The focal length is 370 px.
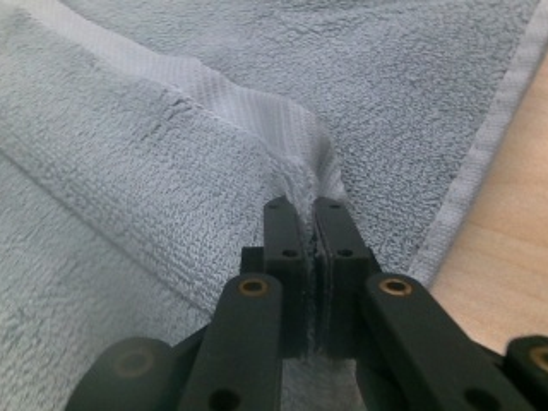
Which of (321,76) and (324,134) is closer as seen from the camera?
(324,134)

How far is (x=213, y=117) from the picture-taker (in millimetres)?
145

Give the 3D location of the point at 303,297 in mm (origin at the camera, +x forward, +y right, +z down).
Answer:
(78, 6, 19)

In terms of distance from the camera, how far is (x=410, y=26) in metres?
0.15

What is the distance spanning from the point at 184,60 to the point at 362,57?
0.08 m

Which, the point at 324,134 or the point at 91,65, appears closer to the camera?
the point at 324,134

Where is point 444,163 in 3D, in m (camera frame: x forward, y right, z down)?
(0.104, 0.047, -0.012)

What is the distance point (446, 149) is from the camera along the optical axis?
0.352ft

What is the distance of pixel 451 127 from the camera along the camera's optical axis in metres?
0.11

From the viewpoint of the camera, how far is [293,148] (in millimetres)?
117

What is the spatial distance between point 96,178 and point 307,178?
82mm

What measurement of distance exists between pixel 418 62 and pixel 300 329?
10.6cm

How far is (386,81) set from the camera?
13.3 cm

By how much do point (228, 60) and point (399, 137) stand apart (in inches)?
3.53

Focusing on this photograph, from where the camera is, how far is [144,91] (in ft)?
0.54

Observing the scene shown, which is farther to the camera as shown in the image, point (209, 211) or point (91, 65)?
point (91, 65)

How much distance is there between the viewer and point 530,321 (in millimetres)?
101

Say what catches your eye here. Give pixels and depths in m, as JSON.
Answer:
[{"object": "towel", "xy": [119, 172], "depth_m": 0.137}]
